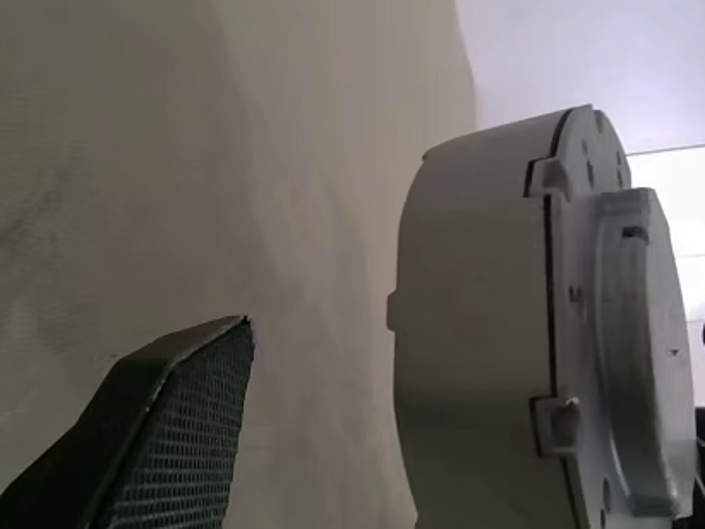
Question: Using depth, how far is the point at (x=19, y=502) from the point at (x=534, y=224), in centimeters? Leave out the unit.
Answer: 6.9

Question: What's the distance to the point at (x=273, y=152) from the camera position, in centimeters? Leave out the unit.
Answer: 21.2

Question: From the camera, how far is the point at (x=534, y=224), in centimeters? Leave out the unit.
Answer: 9.4

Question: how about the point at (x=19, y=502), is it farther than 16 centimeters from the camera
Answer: no

